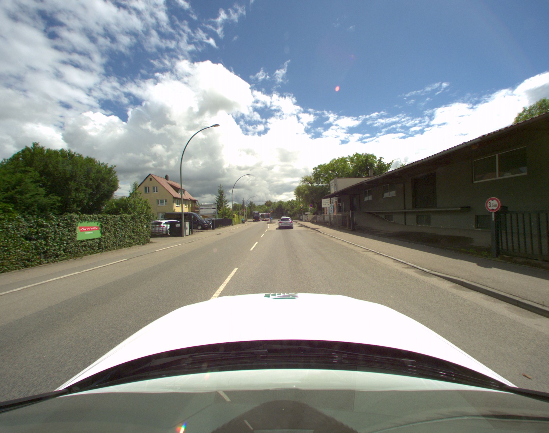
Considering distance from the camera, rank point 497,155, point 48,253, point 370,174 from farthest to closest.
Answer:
1. point 370,174
2. point 497,155
3. point 48,253

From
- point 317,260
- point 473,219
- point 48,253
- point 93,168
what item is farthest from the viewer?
point 473,219

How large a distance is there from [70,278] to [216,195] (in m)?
42.6

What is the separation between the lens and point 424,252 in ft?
24.6

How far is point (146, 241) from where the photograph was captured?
1337 centimetres

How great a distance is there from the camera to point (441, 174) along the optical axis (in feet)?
46.2

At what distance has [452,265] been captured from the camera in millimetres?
5663

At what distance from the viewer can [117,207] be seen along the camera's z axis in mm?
12620

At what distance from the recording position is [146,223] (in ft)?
43.9

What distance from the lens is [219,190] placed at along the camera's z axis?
4810cm

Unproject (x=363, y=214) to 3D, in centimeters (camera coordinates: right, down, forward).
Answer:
(1006, -6, 2423)

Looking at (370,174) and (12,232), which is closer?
(12,232)

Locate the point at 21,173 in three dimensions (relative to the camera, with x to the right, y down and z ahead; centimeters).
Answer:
(-943, -152, 753)

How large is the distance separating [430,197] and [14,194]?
21932mm

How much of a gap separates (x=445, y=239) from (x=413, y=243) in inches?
59.1

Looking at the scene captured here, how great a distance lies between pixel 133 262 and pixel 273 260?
5532 millimetres

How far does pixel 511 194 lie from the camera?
991 centimetres

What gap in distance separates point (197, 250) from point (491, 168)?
52.0 ft

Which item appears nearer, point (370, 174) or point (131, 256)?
point (131, 256)

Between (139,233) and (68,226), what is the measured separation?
4.19 metres

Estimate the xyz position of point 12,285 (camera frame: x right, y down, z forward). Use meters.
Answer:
(-7.12, 1.85, 5.50)

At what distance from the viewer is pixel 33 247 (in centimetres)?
721

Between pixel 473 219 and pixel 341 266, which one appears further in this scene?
pixel 473 219
